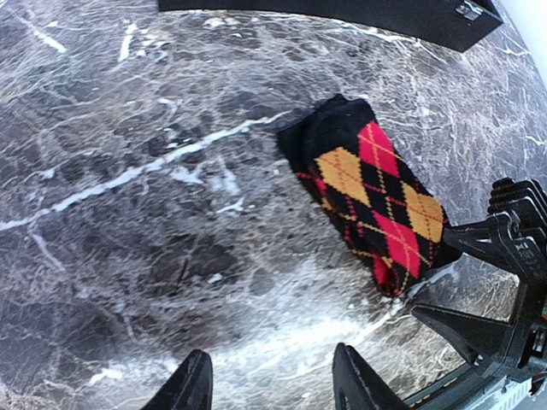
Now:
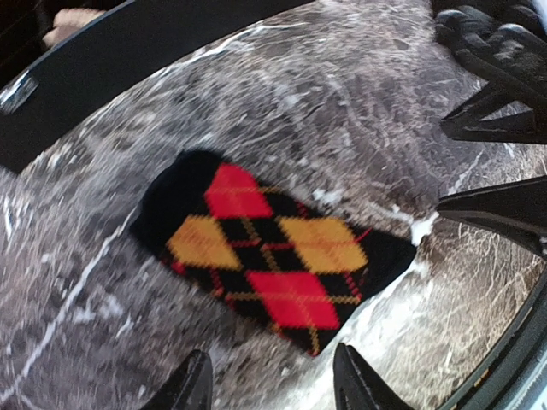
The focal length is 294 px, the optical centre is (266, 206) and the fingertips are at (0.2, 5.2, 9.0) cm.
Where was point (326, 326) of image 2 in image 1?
[413, 275]
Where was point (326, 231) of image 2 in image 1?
[428, 206]
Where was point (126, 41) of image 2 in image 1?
out of view
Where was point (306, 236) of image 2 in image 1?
[415, 203]
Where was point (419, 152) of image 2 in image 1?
[480, 199]
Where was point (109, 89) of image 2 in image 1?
[291, 3]
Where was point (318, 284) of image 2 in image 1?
[415, 241]
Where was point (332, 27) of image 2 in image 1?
[461, 79]
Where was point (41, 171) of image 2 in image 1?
[193, 24]
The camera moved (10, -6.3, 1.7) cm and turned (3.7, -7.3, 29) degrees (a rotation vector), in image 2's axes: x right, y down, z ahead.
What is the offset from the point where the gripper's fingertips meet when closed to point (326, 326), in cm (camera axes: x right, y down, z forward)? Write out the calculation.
Same point in image 1: (413, 275)
Lens distortion: too large to triangulate
Depth ~ 15.0 cm
Right of the camera ~ 3.3 cm
Down from the camera ~ 6.6 cm
Offset = (right, down, depth) - fingertips = (3.3, 6.6, 15.0) - (0.2, 5.2, 9.0) = (3.1, 1.4, 6.0) cm
Between the fingers? no
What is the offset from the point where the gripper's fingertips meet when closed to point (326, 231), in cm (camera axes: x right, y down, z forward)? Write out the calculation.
Same point in image 1: (428, 206)
Lens distortion: too large to triangulate
Depth ~ 16.5 cm
Right of the camera = (x - centre x) * depth / focal length = (326 - 266) * 16.5 / 294 = 3.4 cm
Down from the camera = (y - centre y) * depth / focal length = (231 - 206) * 16.5 / 294 = 1.4 cm
Offset = (right, down, depth) - fingertips = (3.4, 1.4, 16.5) - (0.2, 5.2, 9.0) = (3.2, -3.8, 7.5) cm
Between the fingers? no
